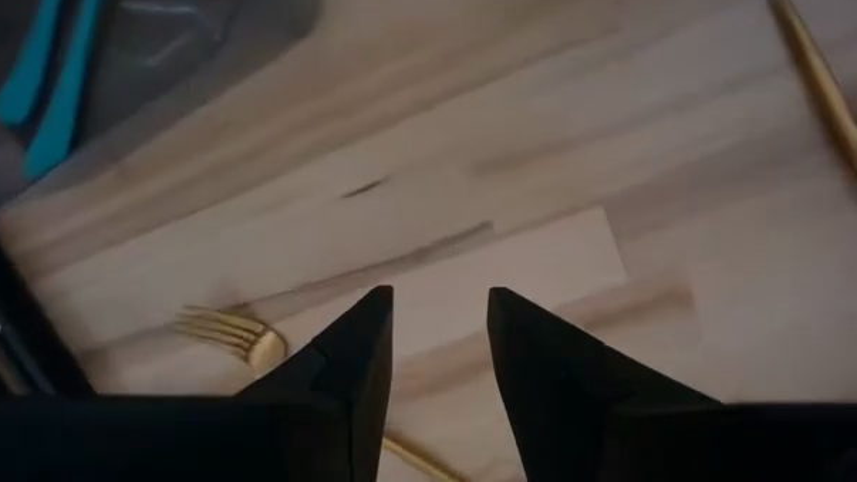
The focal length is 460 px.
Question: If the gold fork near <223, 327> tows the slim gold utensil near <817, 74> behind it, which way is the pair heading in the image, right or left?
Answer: left

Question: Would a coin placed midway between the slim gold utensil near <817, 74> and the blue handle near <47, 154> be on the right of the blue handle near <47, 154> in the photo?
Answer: yes

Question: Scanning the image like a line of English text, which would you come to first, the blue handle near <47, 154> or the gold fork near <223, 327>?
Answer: the blue handle

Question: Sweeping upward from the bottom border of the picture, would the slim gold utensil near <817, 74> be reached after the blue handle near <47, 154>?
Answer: yes

